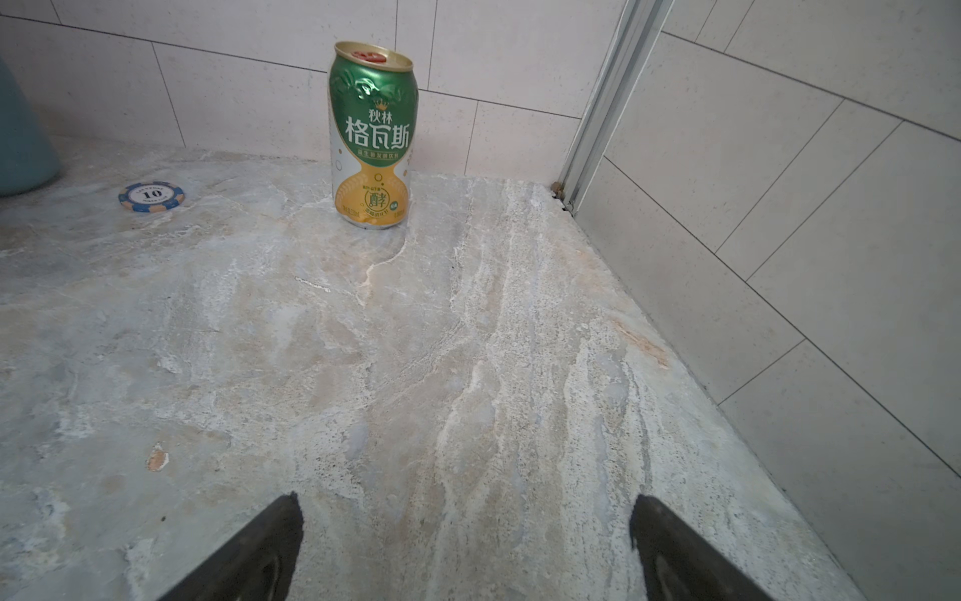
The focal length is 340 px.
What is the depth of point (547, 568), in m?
0.159
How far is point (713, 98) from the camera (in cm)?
31.3
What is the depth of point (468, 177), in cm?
41.7
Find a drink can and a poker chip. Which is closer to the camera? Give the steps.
Drink can: pixel (372, 135), depth ≈ 24.2 cm
Poker chip: pixel (150, 196), depth ≈ 26.9 cm
Comparison: 24.2 < 26.9
Closer to the camera: drink can
